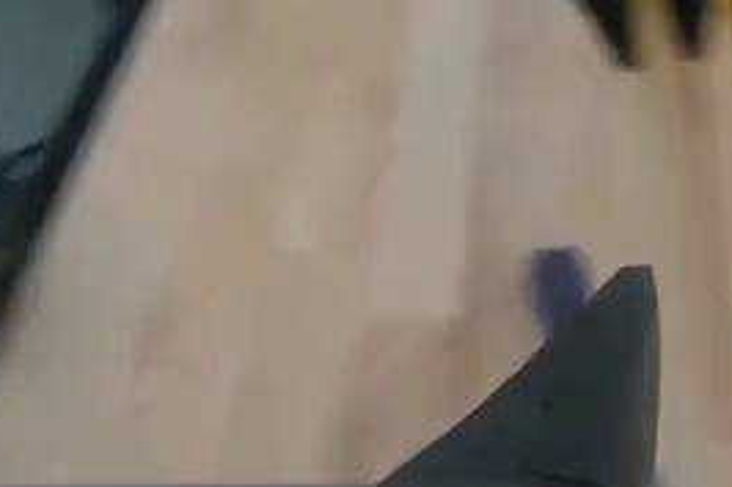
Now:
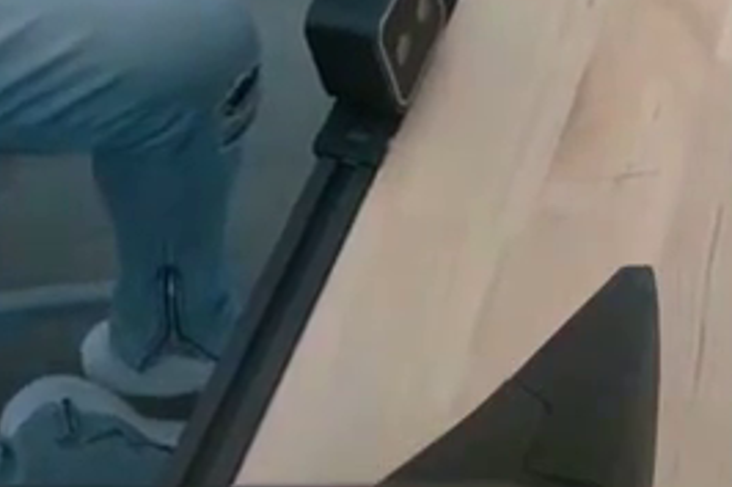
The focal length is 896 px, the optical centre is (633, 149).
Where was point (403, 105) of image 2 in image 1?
out of view
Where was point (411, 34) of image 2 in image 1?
out of view
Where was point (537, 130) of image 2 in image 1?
[119, 340]
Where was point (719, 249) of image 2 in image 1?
[281, 400]
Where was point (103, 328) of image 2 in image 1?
out of view
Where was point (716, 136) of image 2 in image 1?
[277, 311]
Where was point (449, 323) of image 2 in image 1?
out of view
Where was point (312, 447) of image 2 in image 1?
out of view
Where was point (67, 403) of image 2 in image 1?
out of view
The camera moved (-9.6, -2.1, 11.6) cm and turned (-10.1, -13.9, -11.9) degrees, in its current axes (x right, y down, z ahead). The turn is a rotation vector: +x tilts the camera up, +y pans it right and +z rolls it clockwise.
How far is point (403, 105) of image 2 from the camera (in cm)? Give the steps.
In image 1: out of view, so can't triangulate
Estimated depth ≈ 31.0 cm
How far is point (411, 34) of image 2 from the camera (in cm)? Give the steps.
In image 1: out of view, so can't triangulate
Estimated depth ≈ 30.2 cm
